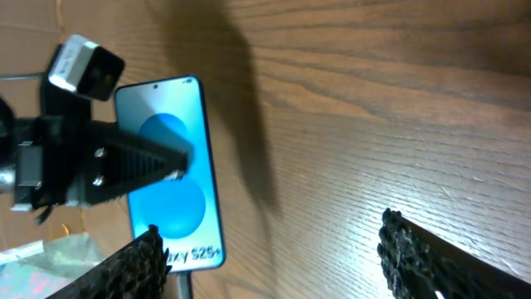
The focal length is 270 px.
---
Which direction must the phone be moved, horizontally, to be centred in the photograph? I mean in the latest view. right
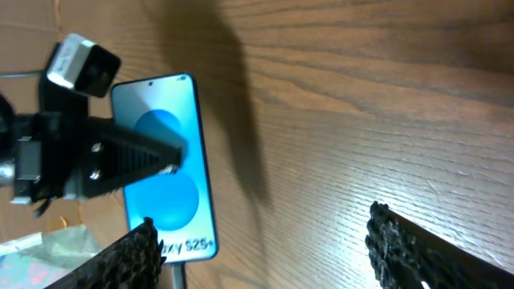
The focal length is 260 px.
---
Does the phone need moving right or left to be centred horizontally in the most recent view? right
